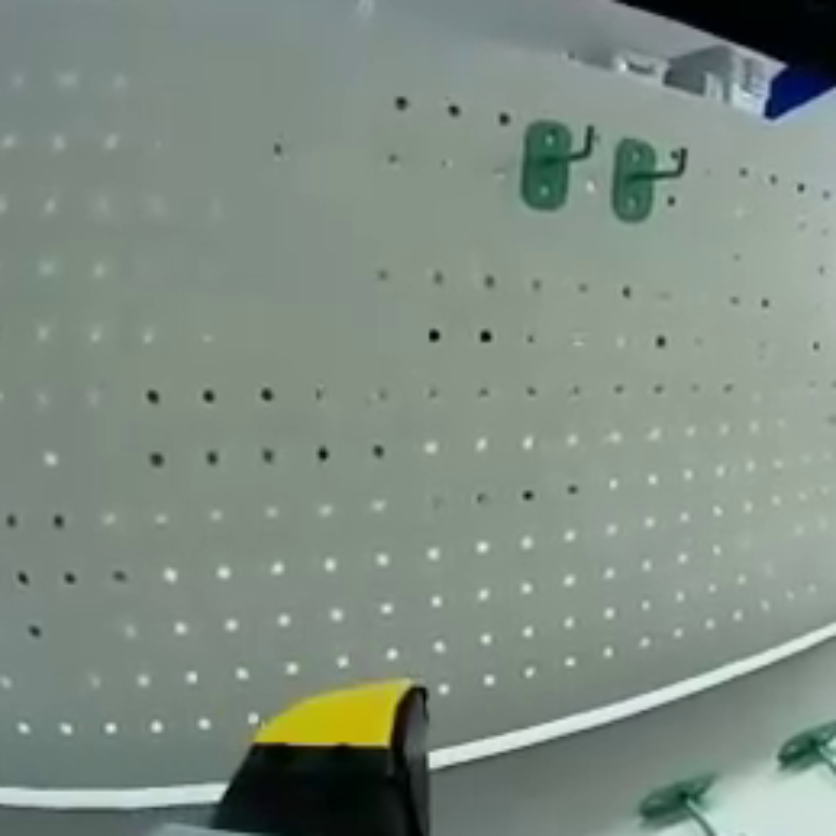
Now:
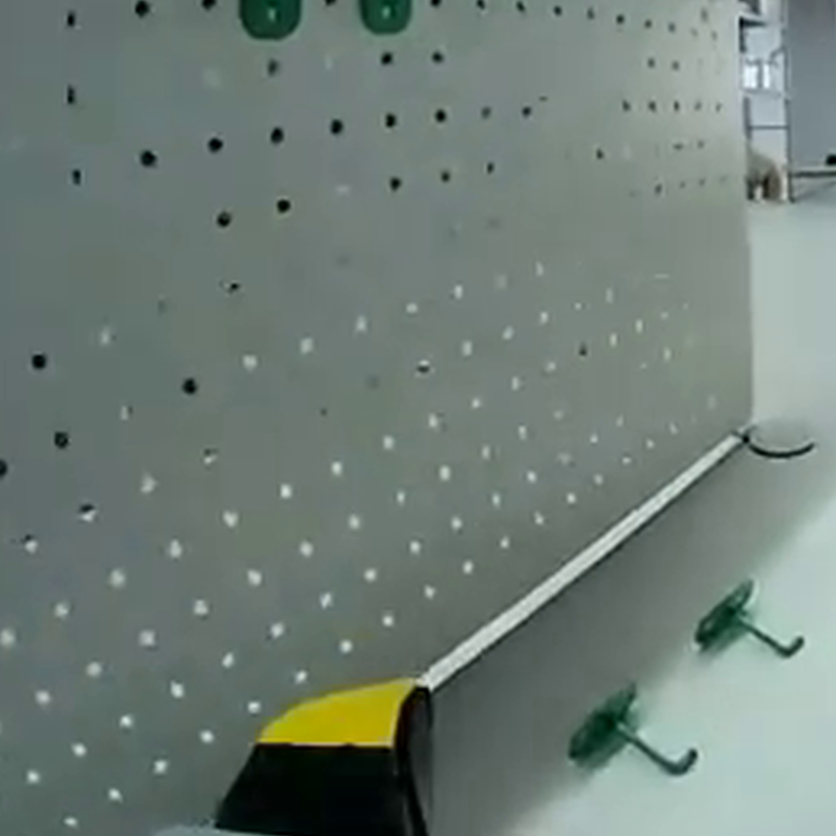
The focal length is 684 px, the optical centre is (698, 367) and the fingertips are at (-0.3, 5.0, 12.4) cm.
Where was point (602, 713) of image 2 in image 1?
[677, 789]
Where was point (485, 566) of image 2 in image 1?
[587, 665]
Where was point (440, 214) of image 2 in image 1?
[650, 371]
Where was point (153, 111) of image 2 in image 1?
[440, 242]
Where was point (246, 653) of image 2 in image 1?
[360, 662]
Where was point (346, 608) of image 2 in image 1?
[455, 658]
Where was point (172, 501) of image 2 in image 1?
[338, 530]
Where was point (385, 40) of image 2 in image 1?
[629, 227]
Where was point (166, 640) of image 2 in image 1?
[298, 627]
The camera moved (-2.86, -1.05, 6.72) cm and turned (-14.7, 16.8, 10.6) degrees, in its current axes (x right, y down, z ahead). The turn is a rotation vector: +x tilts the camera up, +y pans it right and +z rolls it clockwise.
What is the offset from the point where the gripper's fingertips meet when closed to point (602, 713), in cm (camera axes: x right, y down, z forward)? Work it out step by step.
Match in image 1: (677, 789)
Lens distortion: too large to triangulate
Estimated depth ≈ 25.9 cm
Right of the camera ≈ -4.0 cm
Down from the camera ≈ 14.5 cm
From the fingertips = (right, down, depth) - fingertips = (-4.0, 14.5, 25.9) - (-0.3, 5.0, 12.4) = (-3.7, 9.5, 13.5) cm
Between the fingers? no
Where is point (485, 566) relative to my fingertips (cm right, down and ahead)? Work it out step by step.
Match in image 1: (587, 665)
Lens distortion: too large to triangulate
Estimated depth ≈ 32.0 cm
Right of the camera ≈ -10.6 cm
Down from the camera ≈ 9.9 cm
From the fingertips = (right, down, depth) - fingertips = (-10.6, 9.9, 32.0) - (-0.3, 5.0, 12.4) = (-10.3, 4.9, 19.6) cm
Between the fingers? no
